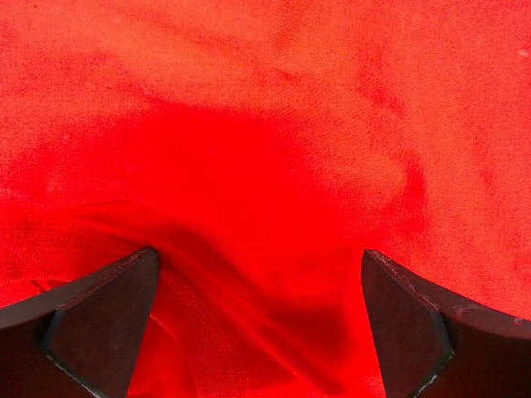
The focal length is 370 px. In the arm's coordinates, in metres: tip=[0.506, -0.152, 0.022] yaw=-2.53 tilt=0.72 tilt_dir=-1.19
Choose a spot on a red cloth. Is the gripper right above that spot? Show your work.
Red cloth: pixel (262, 135)
Where the gripper would land: (257, 256)
Error right in the image ≈ 0.001 m
Error up in the image ≈ 0.049 m
Image right, in the arm's axes = (cos(yaw), sin(yaw)) = (cos(-2.53), sin(-2.53)) = (-0.819, -0.574)
Image up, in the arm's axes = (-sin(yaw), cos(yaw)) = (0.574, -0.819)
Move = error right × image right + error up × image up = 0.001 × (-0.819, -0.574) + 0.049 × (0.574, -0.819) = (0.027, -0.041) m
Target = tip + move = (0.506, -0.152) + (0.027, -0.041) = (0.533, -0.193) m
Distance to move = √(0.027² + (-0.041)²) = 0.049 m
Lined up (within 0.02 m)? 0.049 ≥ 0.02, so no
